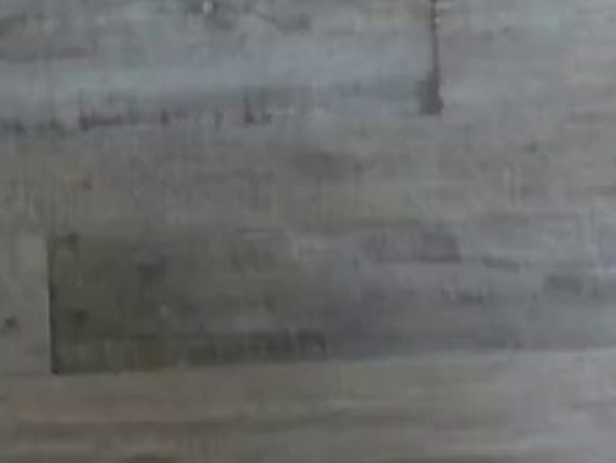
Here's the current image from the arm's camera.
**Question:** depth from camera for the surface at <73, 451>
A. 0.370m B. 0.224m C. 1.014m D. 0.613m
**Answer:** D. 0.613m

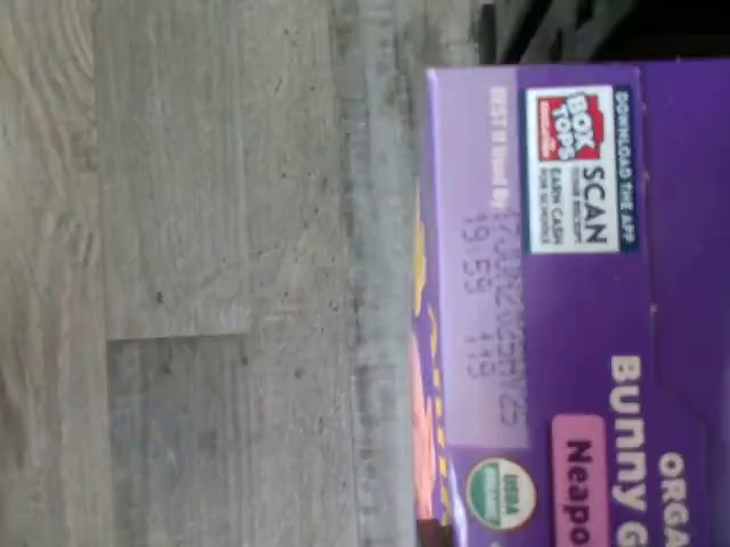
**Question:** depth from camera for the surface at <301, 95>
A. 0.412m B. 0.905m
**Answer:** A. 0.412m

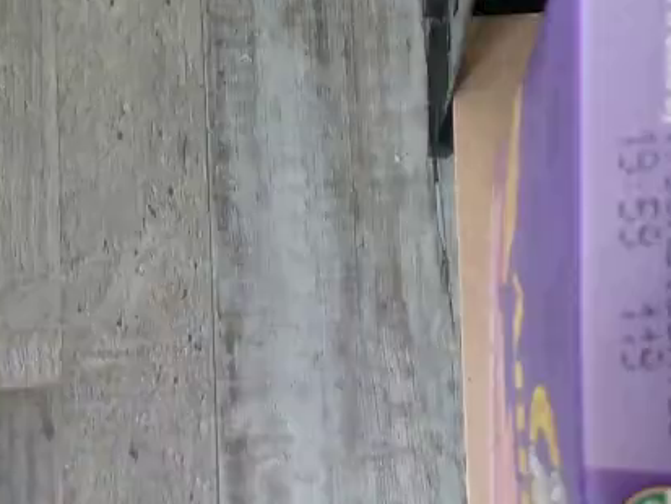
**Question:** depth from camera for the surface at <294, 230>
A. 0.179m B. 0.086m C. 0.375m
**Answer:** C. 0.375m

